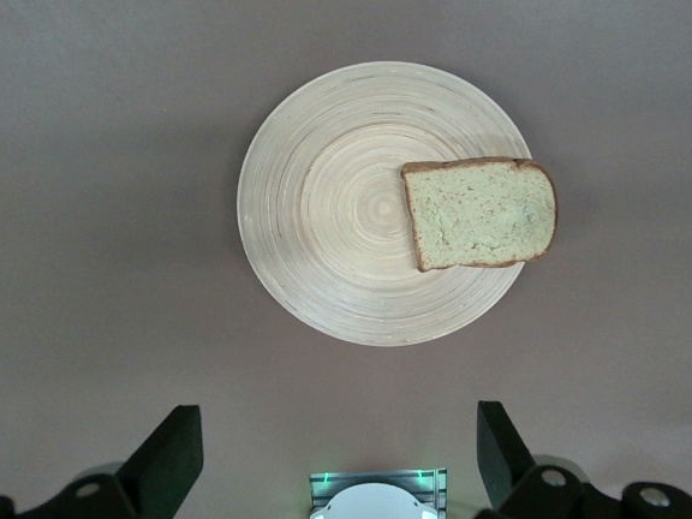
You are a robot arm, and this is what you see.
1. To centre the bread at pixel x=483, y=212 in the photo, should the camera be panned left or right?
Right.
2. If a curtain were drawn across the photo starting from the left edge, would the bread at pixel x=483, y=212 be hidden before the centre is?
No.
